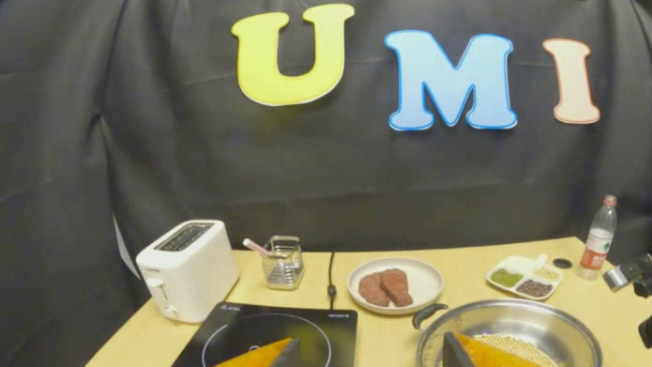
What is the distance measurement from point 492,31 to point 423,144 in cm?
46.4

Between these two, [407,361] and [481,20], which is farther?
[481,20]

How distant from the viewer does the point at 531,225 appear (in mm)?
802

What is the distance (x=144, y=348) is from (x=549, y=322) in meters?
0.805

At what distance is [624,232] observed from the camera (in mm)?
676

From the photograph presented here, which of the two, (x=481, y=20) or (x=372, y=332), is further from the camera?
(x=481, y=20)

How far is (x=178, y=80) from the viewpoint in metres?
0.842

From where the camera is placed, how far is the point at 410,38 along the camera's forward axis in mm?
734

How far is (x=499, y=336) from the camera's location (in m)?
0.404

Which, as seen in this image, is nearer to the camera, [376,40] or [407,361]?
[407,361]

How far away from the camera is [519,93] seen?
718 mm

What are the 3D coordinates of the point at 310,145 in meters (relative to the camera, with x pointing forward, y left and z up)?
(0.847, 0.044, 0.124)

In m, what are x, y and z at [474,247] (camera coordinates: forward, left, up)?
(0.844, -0.464, -0.229)

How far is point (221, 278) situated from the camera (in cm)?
65.5

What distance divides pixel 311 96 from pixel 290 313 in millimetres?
628

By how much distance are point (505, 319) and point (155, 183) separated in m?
1.086

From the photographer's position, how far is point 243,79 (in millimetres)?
821
